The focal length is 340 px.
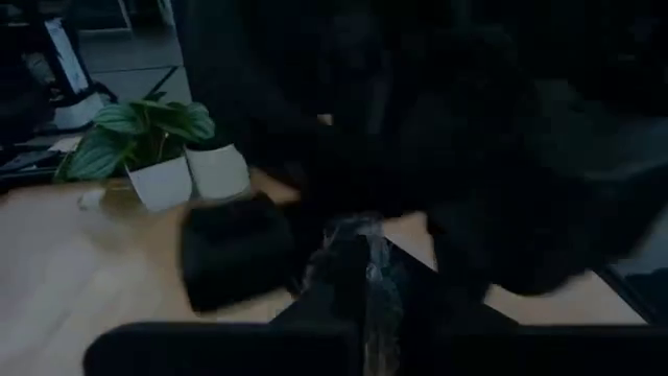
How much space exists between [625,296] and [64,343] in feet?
1.677

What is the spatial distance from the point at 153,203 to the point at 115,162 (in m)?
0.083

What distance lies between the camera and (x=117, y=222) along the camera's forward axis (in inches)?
16.99

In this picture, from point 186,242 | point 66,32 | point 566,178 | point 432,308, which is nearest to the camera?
point 432,308

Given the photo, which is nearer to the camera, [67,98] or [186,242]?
[186,242]

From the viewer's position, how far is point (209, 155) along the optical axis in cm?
43.1

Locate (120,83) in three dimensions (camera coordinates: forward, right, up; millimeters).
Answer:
(2596, -1678, 838)

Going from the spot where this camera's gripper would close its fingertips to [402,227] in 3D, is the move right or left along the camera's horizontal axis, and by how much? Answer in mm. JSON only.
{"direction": "right", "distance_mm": 68}

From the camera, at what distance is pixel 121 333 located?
0.112 feet

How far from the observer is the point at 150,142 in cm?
40.1

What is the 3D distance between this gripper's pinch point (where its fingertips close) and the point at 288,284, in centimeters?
2.8

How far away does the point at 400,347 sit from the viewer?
7.4cm

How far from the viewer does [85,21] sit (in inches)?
118.51

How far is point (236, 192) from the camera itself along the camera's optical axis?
473mm

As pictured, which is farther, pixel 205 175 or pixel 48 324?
pixel 205 175

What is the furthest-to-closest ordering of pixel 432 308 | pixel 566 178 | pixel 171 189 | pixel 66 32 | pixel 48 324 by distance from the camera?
pixel 66 32 → pixel 171 189 → pixel 48 324 → pixel 566 178 → pixel 432 308

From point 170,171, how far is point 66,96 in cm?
237.8

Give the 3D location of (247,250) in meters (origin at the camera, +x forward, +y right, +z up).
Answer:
(0.107, -0.028, -0.019)

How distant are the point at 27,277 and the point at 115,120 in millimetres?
191

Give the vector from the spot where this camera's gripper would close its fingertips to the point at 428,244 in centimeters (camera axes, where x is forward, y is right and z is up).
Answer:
(26.6, 9.2, -4.1)

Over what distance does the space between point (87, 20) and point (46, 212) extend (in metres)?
3.526

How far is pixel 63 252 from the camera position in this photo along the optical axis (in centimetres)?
39.0

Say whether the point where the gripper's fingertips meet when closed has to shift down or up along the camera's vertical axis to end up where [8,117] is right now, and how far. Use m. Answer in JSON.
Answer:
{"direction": "up", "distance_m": 0.428}

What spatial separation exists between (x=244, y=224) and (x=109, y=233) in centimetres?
39.5

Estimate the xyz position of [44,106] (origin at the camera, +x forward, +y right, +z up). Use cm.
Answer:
(207.0, -181.1, 52.6)

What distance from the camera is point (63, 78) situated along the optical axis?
210.0 cm

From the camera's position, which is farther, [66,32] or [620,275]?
[66,32]
